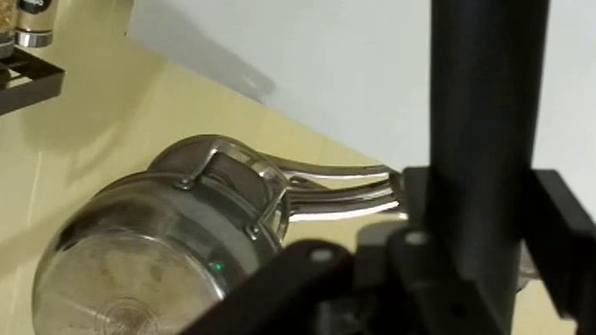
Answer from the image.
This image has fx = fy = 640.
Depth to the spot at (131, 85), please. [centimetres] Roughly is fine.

91 cm

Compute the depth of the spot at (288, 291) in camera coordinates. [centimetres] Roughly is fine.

11 cm

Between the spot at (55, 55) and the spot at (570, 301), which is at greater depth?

the spot at (55, 55)

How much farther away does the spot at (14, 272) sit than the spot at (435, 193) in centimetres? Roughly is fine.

72 cm

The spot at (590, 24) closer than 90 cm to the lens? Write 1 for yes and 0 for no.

1

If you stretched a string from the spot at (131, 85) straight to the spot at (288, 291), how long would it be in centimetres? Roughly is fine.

84 cm

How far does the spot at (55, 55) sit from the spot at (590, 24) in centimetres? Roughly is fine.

56 cm

